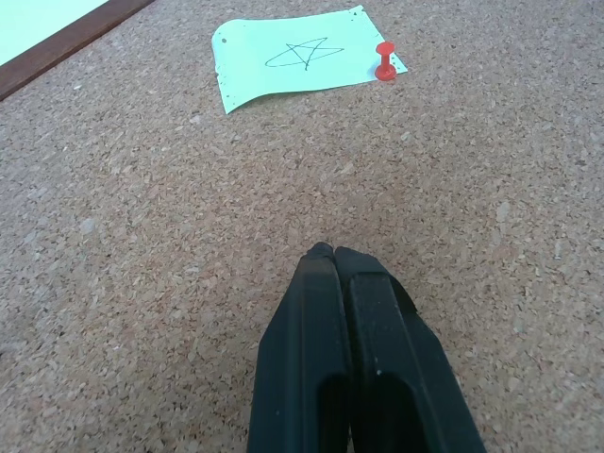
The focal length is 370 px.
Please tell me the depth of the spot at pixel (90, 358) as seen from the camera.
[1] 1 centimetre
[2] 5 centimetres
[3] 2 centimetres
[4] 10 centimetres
[4]
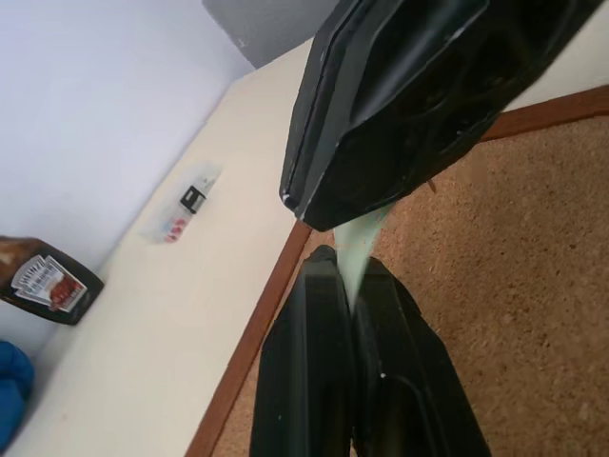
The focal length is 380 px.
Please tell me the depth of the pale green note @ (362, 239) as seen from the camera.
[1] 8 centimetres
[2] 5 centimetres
[1]
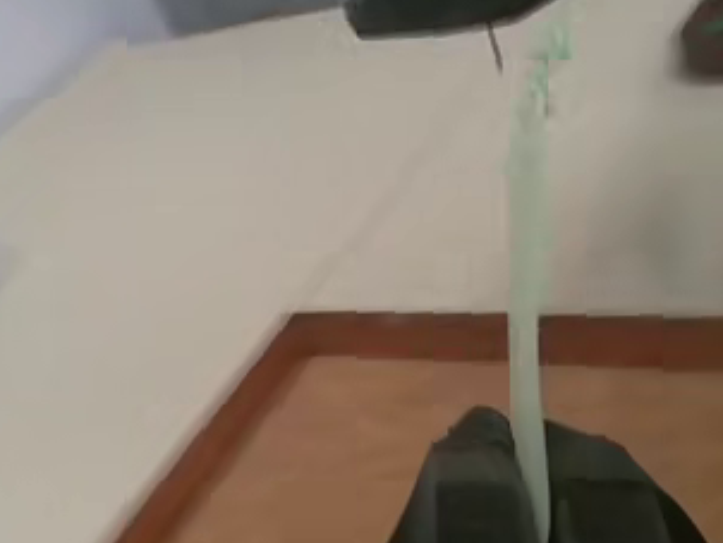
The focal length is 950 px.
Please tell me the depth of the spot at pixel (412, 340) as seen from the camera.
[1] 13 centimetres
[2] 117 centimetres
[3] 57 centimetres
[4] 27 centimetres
[4]
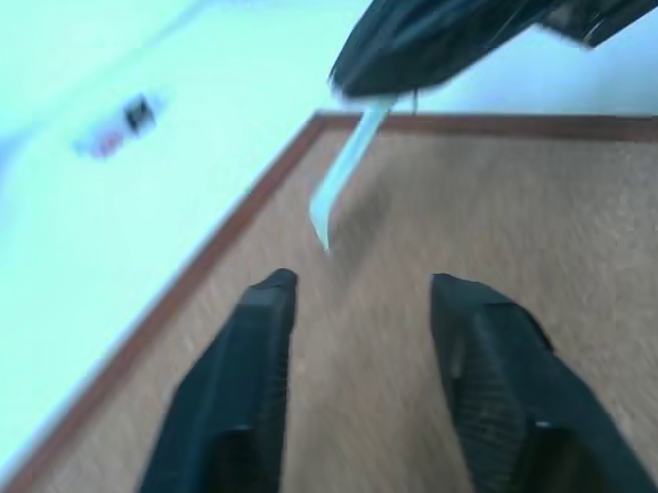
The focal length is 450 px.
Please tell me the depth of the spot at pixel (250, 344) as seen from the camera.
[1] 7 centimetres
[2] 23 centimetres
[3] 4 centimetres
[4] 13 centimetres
[1]
